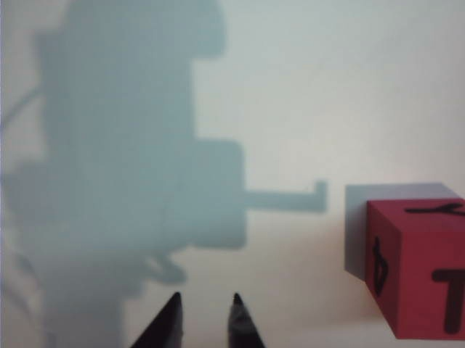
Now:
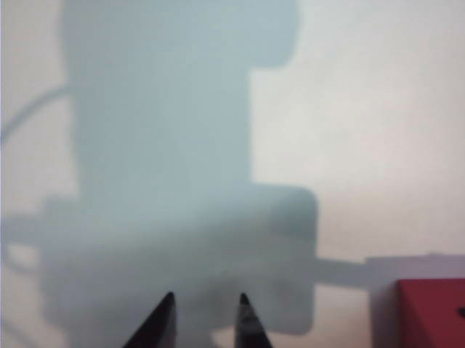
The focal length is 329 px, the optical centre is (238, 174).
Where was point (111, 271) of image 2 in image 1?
[215, 186]
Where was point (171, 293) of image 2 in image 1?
on the gripper
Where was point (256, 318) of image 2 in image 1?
on the gripper
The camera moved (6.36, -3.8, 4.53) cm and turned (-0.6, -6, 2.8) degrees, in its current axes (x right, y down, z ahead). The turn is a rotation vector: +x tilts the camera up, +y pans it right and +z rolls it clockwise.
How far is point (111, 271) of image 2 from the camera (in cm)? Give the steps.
In image 1: (215, 186)
Lens distortion: small
With the camera's turn undone = (215, 186) rotated by (0.6, 6, -2.8) degrees = (250, 183)
Parallax in x = 250 - 111 = 139 px
Pixels from centre = 250 - 238 = 12 px
Depth = (focal length * move right - pixels from centre * move ahead) / parallax = (329 * 6.36 - 12 * 4.53) / 139 = (2092.44 - 54.36) / 139 = 2038.08 / 139 = 14.7 cm
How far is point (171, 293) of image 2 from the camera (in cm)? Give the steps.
In image 1: it moves with the camera, so can't triangulate
Depth by eye ≈ 9.2 cm
